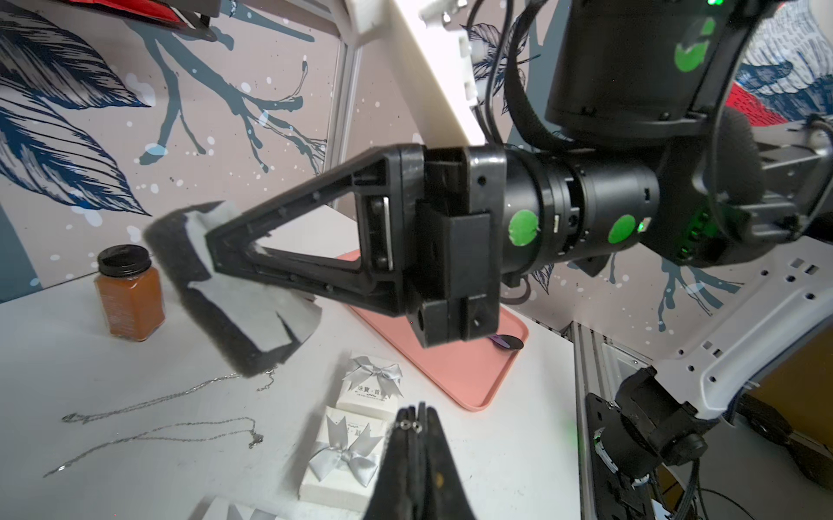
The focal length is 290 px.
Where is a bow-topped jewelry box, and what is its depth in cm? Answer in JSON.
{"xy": [371, 392], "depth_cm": 35.7}
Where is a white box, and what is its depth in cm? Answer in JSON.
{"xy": [339, 490], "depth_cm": 27.4}
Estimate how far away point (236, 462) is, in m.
0.295
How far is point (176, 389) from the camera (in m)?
0.333
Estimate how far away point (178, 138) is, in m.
0.485
